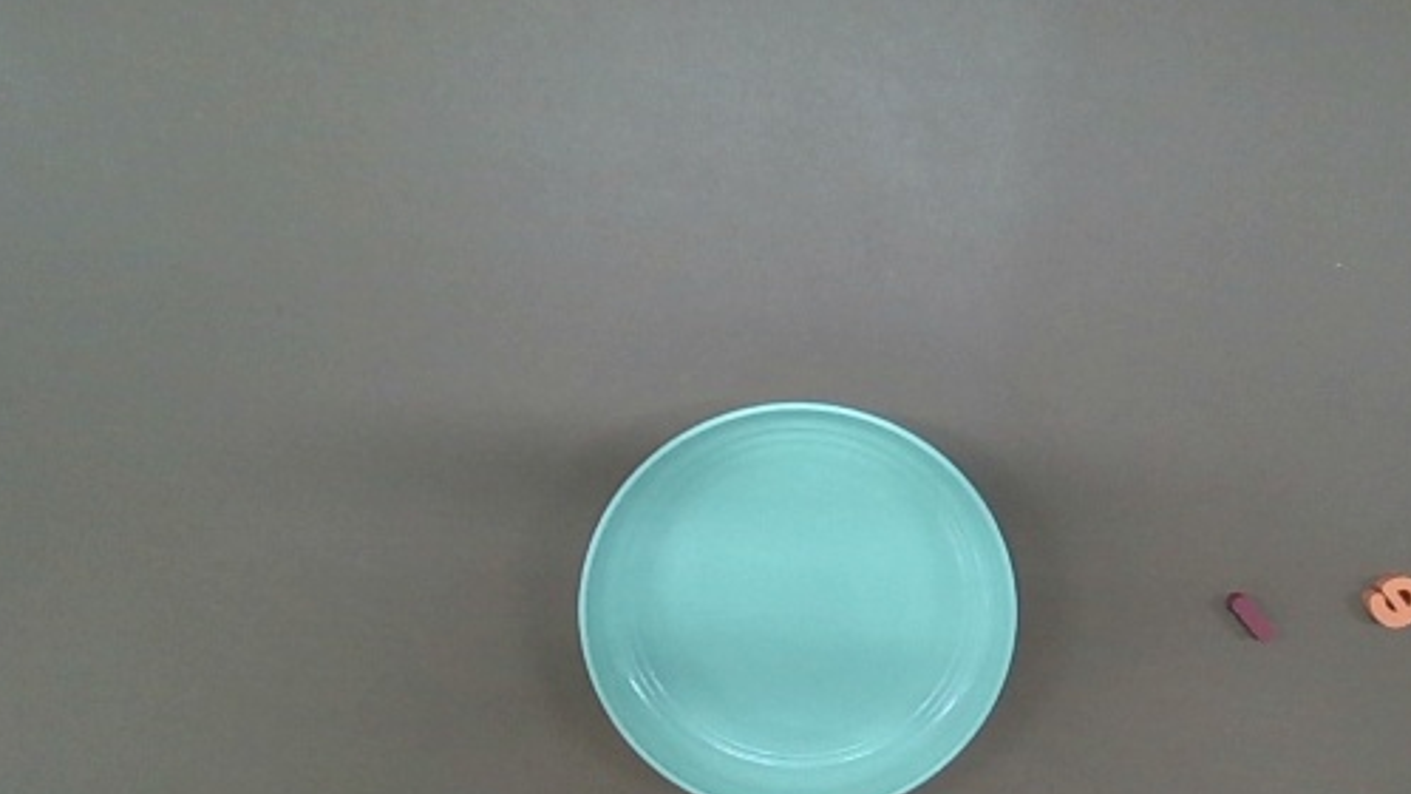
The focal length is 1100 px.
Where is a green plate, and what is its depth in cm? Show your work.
Location: (800, 596)
Edge pixels: (647, 460), (947, 761)
Size in the image = √((947 − 647)² + (761 − 460)²) = 425 px
Actual size ≈ 19.8 cm
Distance from the camera = focal length × actual size ÷ size in the image = 1100 × 19.8 ÷ 425 = 51.2 cm
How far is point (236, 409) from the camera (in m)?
0.496
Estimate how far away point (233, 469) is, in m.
0.502
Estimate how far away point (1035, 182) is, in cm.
48.0
